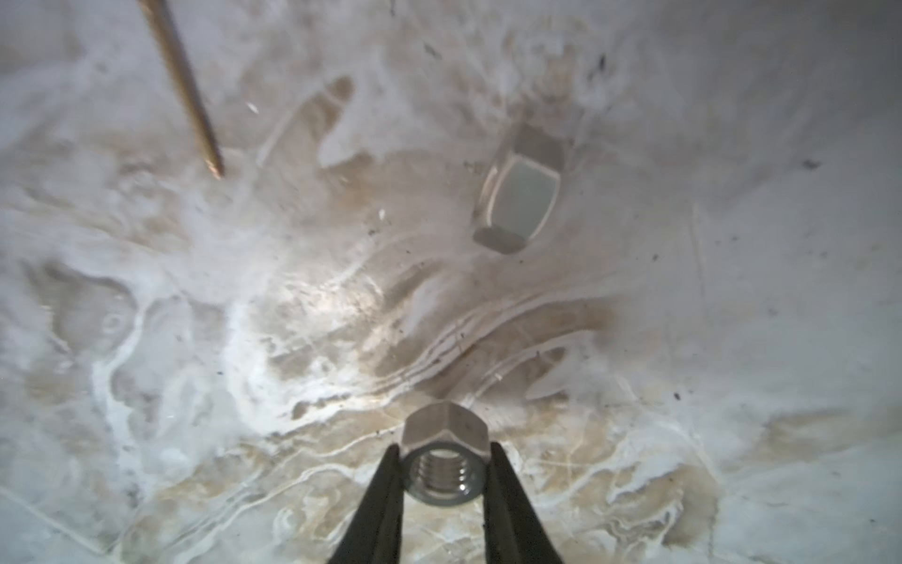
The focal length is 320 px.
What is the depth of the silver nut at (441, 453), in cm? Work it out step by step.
Actual span ≈ 2.4 cm
Edges: (400, 453), (490, 453)
Span in pixels = 490 - 400 = 90 px
Distance = focal length × actual span / span in pixels = 320 × 2.4 / 90 = 8.5 cm
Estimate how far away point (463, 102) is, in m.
0.08
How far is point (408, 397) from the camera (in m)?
0.11
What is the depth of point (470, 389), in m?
0.11
